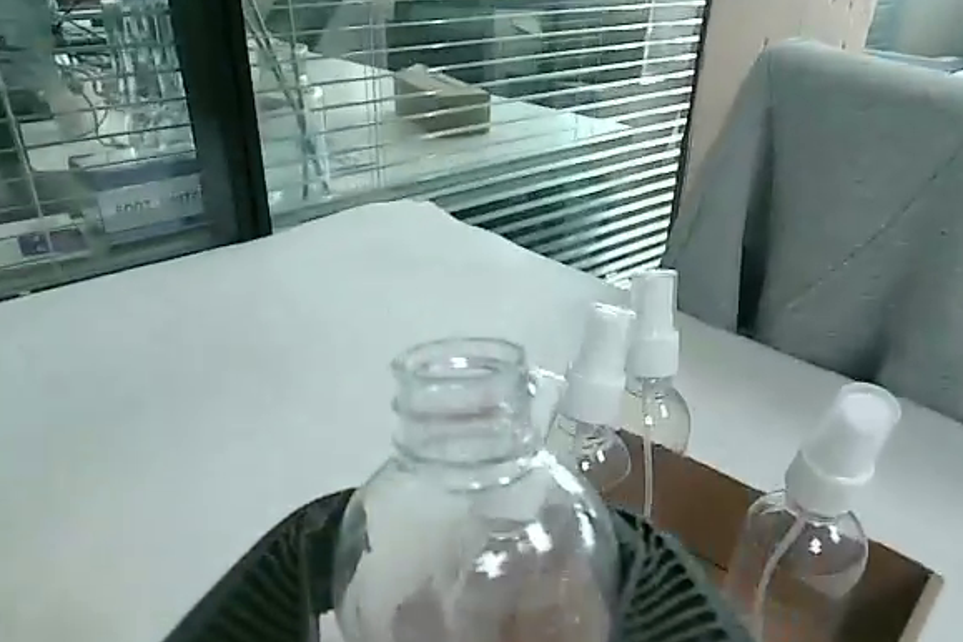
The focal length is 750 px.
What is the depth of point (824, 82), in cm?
51.1
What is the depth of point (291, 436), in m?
0.495
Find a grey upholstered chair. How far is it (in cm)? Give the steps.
Location: (869, 217)
Opposite edges: (823, 367), (940, 71)
Size in pixels = sqrt((940 - 823)^2 + (367 - 71)^2) = 318 px
Real size ≈ 23.0 cm
Depth = focal length * real size / size in pixels = 750 * 23.0 / 318 = 54.2 cm
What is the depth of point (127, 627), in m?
0.365
